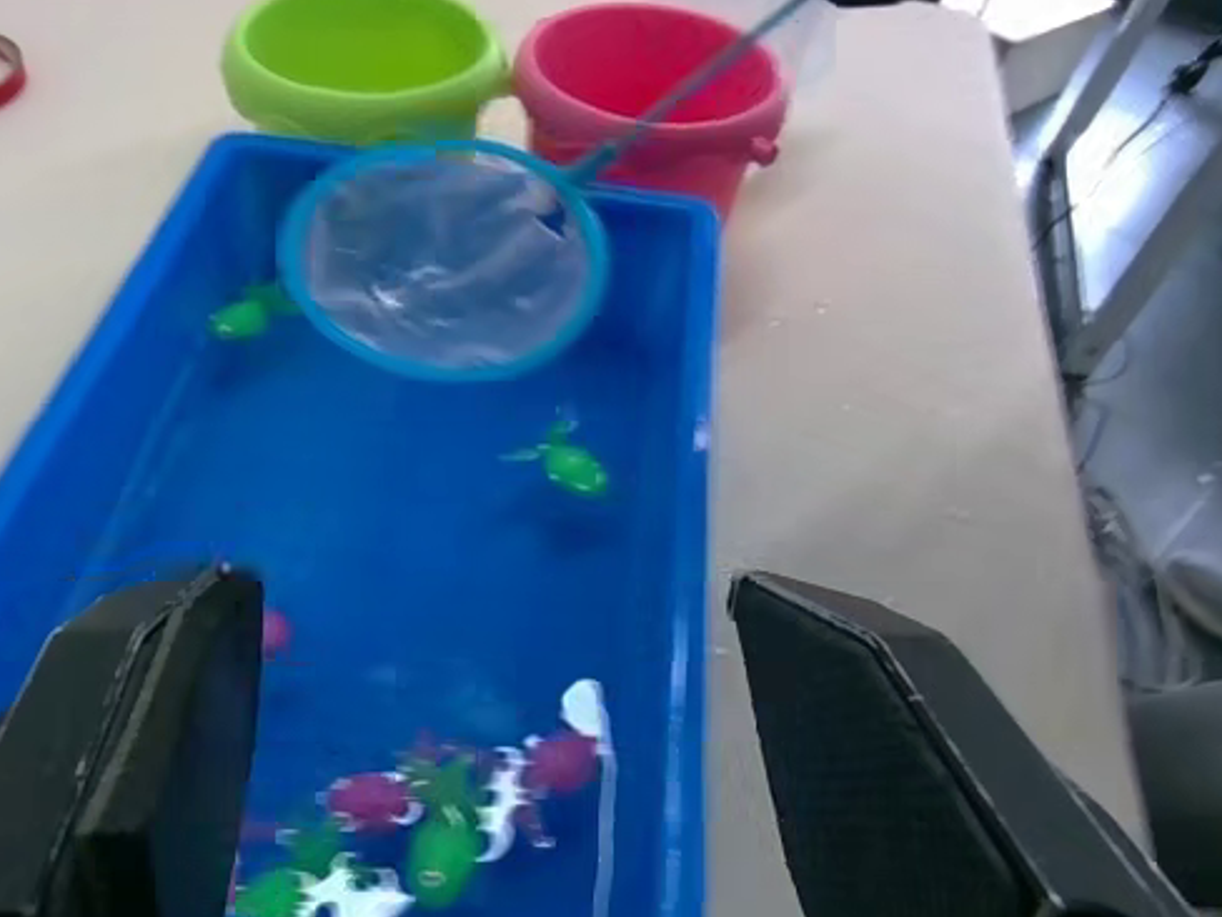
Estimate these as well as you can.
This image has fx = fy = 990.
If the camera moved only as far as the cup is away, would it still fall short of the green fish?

no

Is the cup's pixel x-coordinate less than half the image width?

yes

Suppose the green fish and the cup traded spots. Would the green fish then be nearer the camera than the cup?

no

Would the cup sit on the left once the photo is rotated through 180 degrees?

no

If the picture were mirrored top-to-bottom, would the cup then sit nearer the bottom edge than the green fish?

yes

